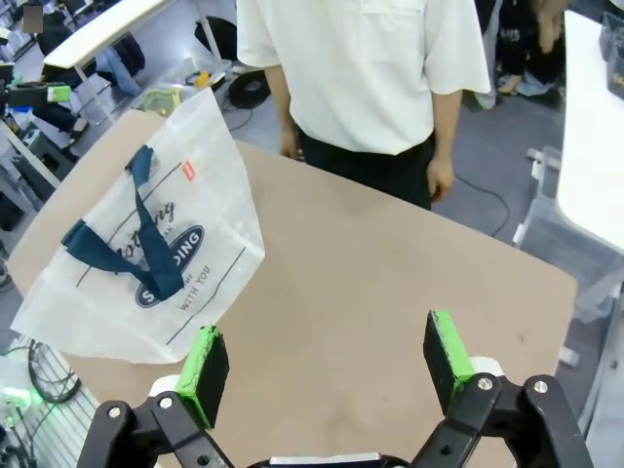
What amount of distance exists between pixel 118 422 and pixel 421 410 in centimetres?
44.4

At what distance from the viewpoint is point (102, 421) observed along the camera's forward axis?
7.8 cm

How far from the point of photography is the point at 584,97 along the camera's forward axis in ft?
2.09

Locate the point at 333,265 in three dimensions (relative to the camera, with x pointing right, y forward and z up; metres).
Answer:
(0.048, 0.616, -0.036)

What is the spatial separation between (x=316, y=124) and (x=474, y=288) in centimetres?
42.0

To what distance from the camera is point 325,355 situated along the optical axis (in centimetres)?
52.3

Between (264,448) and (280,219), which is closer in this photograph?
(264,448)

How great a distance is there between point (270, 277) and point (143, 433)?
55.1 centimetres

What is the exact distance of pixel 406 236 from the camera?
0.61 meters

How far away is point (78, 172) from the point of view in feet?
2.93

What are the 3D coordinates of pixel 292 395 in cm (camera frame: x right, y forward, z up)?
(-2.0, 49.9, -22.5)

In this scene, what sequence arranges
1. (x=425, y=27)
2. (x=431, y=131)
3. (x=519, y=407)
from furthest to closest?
(x=431, y=131) → (x=425, y=27) → (x=519, y=407)

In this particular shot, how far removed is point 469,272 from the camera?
1.724ft

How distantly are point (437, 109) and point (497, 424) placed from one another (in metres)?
0.62

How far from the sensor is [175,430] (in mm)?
79

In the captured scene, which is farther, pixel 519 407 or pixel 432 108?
pixel 432 108

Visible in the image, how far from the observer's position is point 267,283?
628 mm
